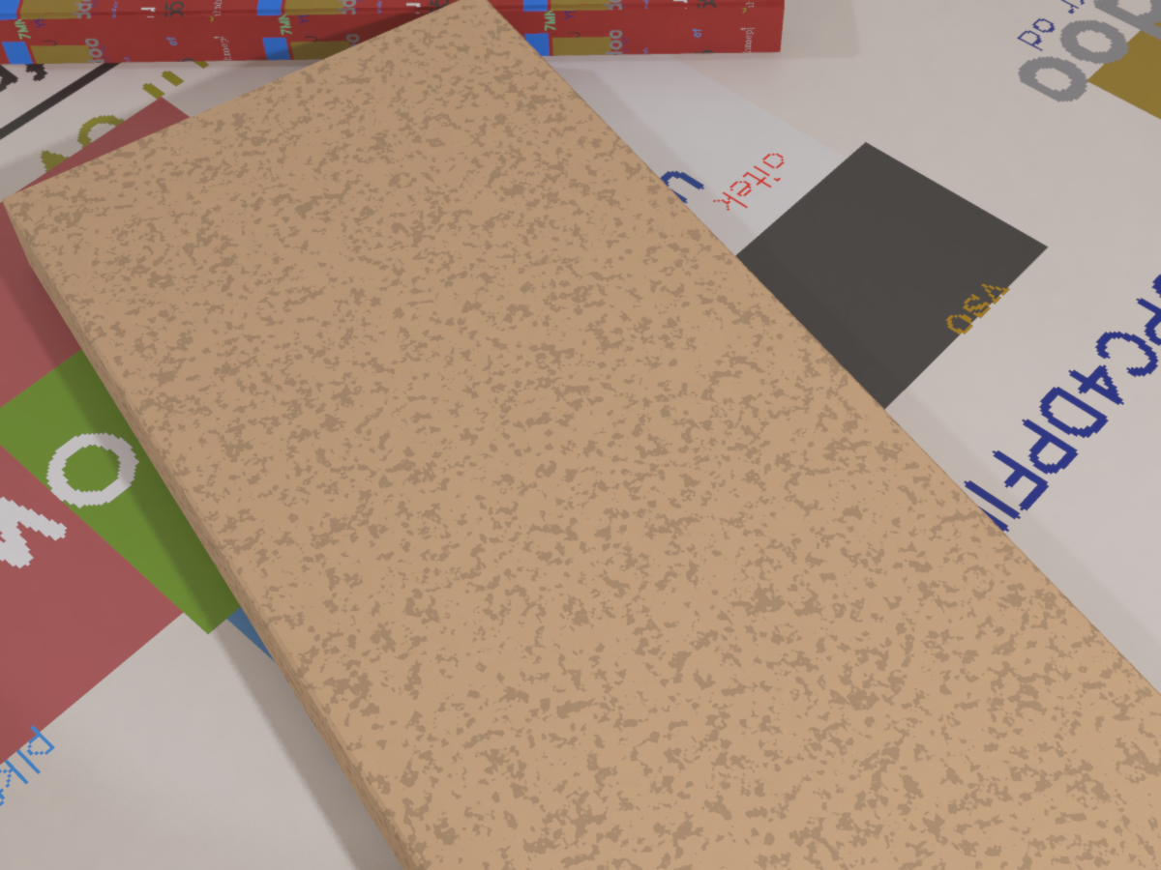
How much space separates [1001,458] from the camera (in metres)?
0.33

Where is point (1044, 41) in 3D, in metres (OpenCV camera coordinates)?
(0.114, -0.097, 0.405)

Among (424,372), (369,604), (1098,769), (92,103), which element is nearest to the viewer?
(1098,769)

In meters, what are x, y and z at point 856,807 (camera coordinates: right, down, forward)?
(0.044, 0.060, 0.265)

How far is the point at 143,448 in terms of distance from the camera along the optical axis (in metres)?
0.34

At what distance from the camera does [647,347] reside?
32.2 cm

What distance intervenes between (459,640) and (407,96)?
13.8 centimetres

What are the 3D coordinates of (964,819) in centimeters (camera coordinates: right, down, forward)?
(6.1, 6.1, 26.3)

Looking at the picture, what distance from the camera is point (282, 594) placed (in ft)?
0.95

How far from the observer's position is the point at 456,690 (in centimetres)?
27.9

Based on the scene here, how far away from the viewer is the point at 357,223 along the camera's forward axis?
0.34 metres

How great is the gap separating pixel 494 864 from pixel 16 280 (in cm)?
18.4

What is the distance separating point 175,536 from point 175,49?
141 millimetres

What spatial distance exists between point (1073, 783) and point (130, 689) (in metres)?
0.17

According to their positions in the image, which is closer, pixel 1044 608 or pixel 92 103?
pixel 1044 608

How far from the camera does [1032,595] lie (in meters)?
0.29

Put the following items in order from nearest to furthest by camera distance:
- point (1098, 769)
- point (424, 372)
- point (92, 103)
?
point (1098, 769)
point (424, 372)
point (92, 103)

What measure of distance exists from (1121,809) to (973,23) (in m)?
0.22

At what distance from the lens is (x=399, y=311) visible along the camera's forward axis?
329 millimetres

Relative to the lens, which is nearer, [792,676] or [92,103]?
[792,676]

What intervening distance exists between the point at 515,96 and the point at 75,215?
98 mm

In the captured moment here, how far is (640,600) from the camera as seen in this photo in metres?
0.29

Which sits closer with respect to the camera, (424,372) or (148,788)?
(148,788)
